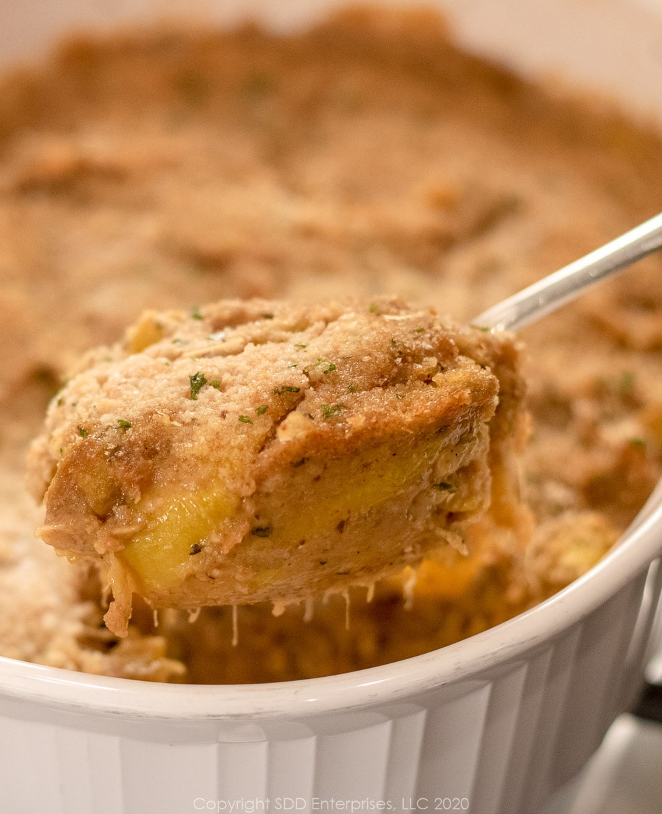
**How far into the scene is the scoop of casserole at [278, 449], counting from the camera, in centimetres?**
It's 26.0 cm away.

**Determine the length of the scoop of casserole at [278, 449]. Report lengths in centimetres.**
Approximately 9.0 cm.

